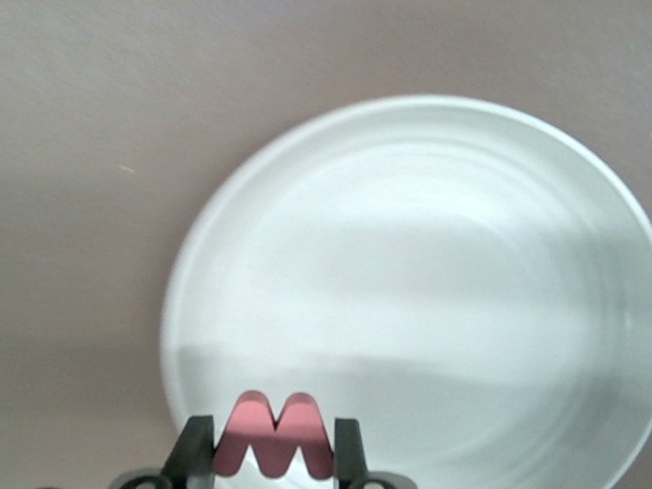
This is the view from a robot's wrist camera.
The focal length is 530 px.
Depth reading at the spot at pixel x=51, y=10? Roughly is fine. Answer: 21 cm
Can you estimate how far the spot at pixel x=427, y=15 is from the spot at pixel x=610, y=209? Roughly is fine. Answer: 10 cm
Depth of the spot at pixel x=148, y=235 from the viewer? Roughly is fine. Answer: 22 cm
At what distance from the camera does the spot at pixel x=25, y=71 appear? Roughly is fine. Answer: 21 cm
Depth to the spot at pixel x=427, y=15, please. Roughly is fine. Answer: 21 cm
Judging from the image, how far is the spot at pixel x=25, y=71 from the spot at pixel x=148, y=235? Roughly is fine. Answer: 8 cm
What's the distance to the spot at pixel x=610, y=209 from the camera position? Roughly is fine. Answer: 20 cm
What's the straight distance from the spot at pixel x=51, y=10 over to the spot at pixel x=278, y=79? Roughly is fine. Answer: 9 cm
